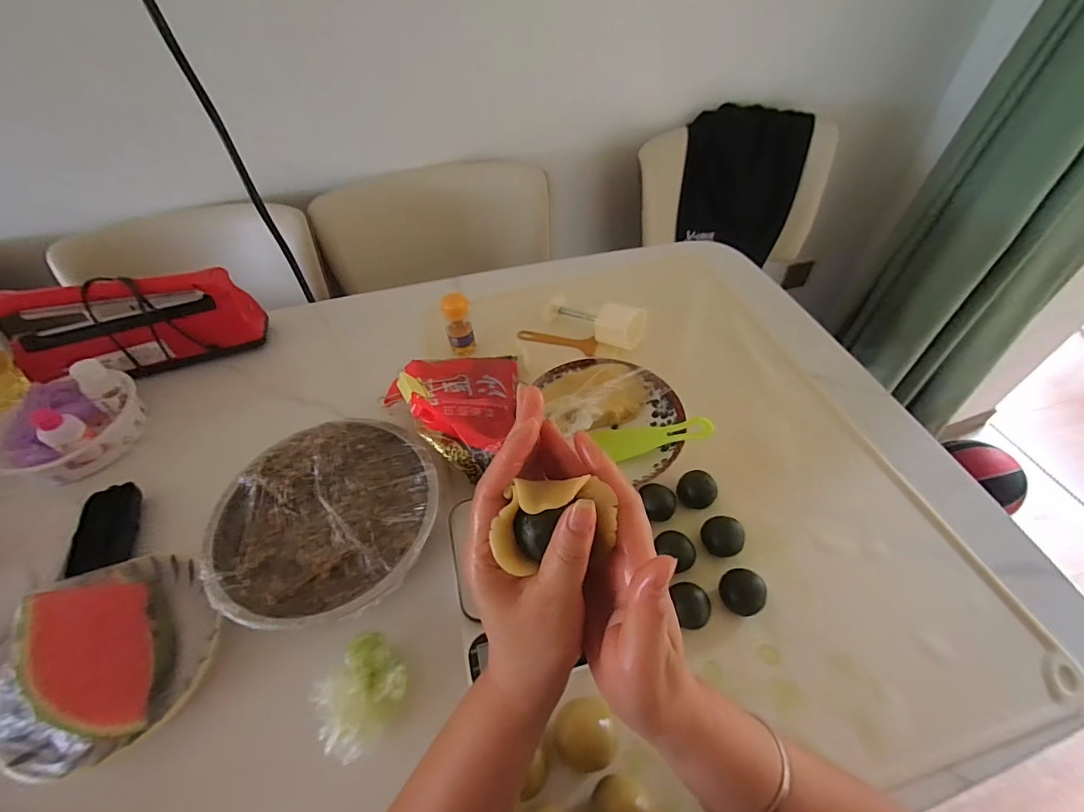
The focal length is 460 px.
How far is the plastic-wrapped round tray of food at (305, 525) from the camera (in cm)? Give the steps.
Opposite edges: (208, 525), (434, 525)
Actual size ≈ 22.4 cm
Size in pixels = 434 - 208 = 226 px
Distance = focal length × actual size / size in pixels = 460 × 22.4 / 226 = 45.6 cm
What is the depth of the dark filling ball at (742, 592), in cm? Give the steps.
Opposite edges: (718, 592), (767, 592)
Actual size ≈ 4.6 cm
Size in pixels = 767 - 718 = 49 px
Distance = focal length × actual size / size in pixels = 460 × 4.6 / 49 = 43.2 cm
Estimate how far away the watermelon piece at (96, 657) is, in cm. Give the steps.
Opposite edges: (88, 580), (88, 738)
Actual size ≈ 13.8 cm
Size in pixels = 738 - 580 = 158 px
Distance = focal length × actual size / size in pixels = 460 × 13.8 / 158 = 40.2 cm
